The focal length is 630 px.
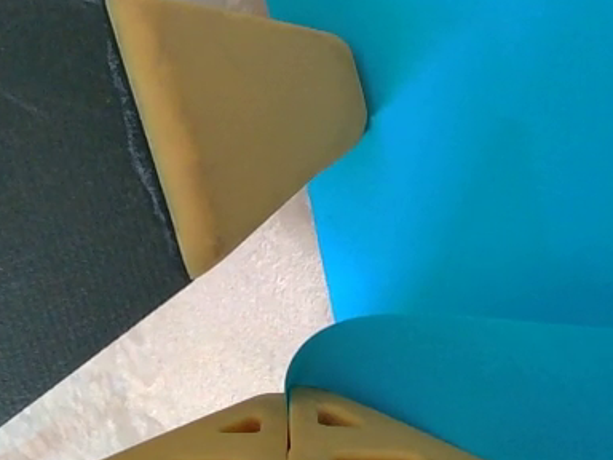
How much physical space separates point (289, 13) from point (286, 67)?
2.5cm

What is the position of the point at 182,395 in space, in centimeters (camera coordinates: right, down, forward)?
(-3.7, 4.9, 19.0)

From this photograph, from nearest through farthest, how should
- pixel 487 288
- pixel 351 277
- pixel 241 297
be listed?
pixel 487 288
pixel 351 277
pixel 241 297

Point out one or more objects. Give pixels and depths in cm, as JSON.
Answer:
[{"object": "sheet", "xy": [548, 21], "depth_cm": 7.5}]

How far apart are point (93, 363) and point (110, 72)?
196mm

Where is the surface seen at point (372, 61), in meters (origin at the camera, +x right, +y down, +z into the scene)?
(0.010, -0.026, 0.096)

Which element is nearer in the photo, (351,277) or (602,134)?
(602,134)

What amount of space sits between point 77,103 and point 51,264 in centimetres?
2.0

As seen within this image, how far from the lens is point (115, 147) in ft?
0.240

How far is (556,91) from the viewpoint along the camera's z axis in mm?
77

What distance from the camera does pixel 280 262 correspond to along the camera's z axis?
5.18 inches

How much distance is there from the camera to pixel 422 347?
0.079 metres

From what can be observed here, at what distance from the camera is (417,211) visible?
9.9 centimetres

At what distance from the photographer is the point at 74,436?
30.2 cm

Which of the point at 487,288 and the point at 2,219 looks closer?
the point at 2,219

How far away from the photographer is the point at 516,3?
7.7 cm

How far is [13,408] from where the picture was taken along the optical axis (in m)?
0.078

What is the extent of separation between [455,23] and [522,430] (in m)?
0.052
